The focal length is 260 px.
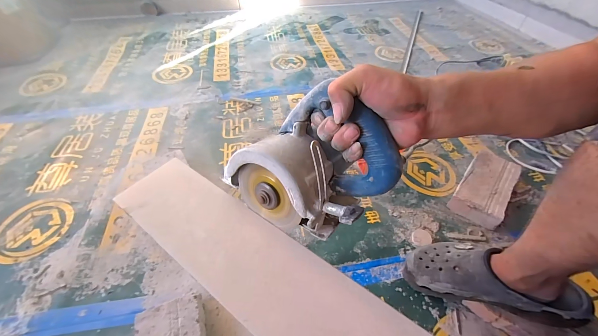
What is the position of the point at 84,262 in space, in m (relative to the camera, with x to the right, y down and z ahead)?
(-0.446, 0.197, 0.545)

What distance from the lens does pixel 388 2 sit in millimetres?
1759

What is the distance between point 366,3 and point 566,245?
1887mm

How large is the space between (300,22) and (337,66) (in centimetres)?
54.5

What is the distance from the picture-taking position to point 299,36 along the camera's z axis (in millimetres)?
1353

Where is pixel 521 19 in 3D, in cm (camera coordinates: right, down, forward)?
(121.8, -81.4, 143.0)

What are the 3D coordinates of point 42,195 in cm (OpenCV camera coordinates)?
(-65.2, 7.1, 66.4)

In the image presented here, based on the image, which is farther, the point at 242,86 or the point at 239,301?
the point at 242,86

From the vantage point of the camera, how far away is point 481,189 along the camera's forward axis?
62.4cm

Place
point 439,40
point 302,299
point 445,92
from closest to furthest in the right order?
point 445,92, point 302,299, point 439,40

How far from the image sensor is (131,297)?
503 mm

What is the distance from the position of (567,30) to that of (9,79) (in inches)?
96.45

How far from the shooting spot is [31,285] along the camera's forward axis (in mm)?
518

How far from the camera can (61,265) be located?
541 millimetres

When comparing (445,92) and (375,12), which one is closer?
(445,92)

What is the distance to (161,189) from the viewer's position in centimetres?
36.4

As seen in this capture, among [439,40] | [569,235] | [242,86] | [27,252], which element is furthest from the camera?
[439,40]

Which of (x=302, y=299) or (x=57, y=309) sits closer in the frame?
(x=302, y=299)

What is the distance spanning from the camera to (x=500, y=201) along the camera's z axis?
0.606 m

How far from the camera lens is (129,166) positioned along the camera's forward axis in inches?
28.54

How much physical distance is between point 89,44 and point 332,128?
1524 millimetres

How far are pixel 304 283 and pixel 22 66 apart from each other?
1474 millimetres

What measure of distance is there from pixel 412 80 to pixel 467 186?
0.505m
